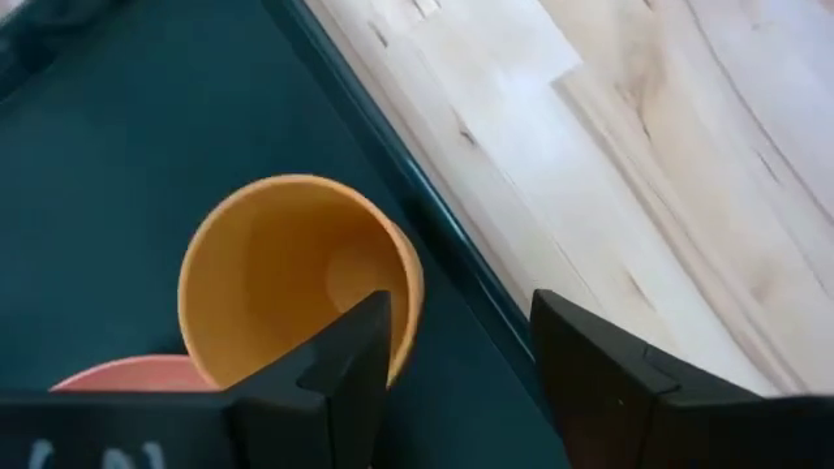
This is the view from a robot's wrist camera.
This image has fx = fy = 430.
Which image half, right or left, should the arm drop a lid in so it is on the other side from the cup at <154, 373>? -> right
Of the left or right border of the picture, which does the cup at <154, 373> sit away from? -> right
